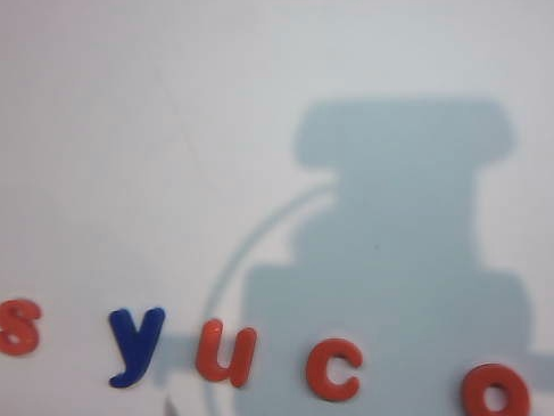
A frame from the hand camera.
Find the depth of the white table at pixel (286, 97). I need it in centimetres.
22.7 cm
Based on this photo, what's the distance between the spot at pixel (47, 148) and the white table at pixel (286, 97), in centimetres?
11.1 cm
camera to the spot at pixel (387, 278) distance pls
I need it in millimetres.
208 mm
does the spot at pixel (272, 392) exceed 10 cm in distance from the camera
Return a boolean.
true
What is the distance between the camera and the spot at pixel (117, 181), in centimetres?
23.7 cm
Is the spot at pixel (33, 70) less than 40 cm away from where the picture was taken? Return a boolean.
true
